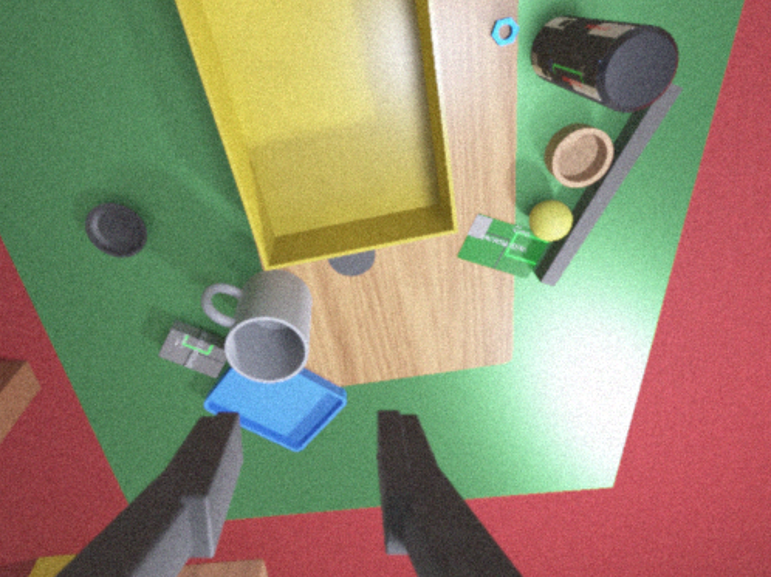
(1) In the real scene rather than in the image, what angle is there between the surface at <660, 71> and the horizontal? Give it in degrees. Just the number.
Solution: 0
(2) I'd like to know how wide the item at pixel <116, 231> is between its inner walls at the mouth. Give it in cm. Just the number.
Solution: 5.2
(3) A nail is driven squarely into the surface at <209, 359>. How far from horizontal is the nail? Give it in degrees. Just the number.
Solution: 90
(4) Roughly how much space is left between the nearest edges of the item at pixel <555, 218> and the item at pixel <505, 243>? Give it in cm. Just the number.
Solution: 0.8
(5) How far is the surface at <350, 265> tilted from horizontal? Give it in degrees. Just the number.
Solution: 0
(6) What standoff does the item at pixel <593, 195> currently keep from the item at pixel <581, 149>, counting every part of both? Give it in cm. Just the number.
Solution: 0.5
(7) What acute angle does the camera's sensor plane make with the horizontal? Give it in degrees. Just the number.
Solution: 32
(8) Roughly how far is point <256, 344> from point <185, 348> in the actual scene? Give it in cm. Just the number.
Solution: 8.8
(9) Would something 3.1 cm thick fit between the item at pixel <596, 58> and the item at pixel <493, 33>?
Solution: No
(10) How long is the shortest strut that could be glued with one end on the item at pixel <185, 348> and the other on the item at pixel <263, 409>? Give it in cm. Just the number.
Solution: 0.8
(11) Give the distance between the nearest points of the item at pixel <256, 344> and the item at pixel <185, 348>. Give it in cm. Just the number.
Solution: 3.9
